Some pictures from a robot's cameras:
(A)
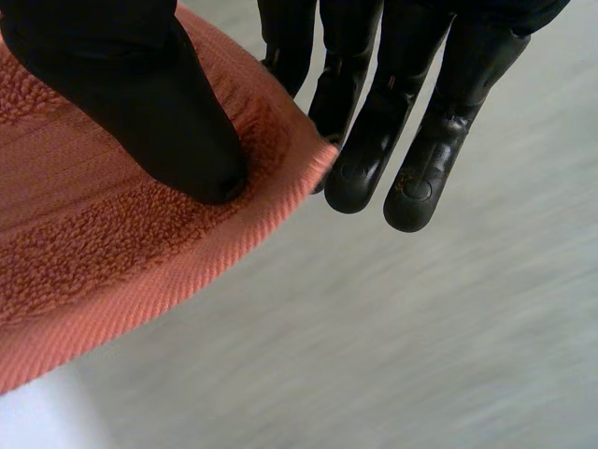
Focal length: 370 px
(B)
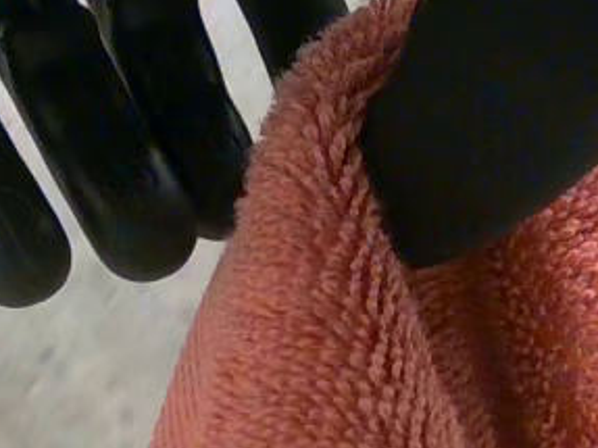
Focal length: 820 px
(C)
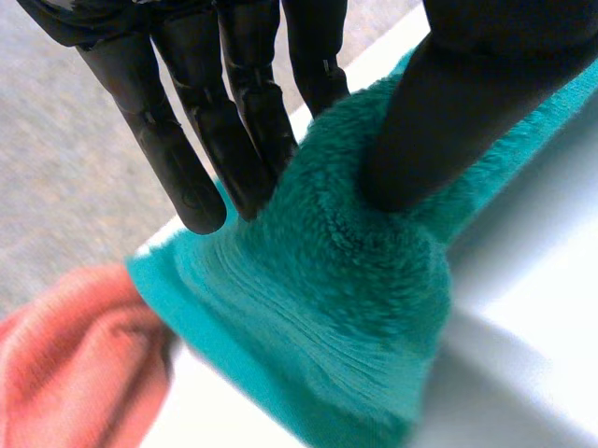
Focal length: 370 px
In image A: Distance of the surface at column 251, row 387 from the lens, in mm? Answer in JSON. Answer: {"answer_mm": 521}
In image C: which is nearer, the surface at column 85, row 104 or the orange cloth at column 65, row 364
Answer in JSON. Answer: {"answer": "orange cloth at column 65, row 364"}
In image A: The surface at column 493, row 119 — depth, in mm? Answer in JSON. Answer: {"answer_mm": 542}
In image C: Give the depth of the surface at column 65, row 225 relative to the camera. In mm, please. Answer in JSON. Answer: {"answer_mm": 543}
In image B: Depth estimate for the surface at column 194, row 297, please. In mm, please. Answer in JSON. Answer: {"answer_mm": 704}
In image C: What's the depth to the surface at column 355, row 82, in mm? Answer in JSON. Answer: {"answer_mm": 560}
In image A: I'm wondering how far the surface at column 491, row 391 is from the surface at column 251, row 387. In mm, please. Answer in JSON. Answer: {"answer_mm": 363}
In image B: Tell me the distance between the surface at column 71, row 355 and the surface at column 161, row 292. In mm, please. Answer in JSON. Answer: {"answer_mm": 98}
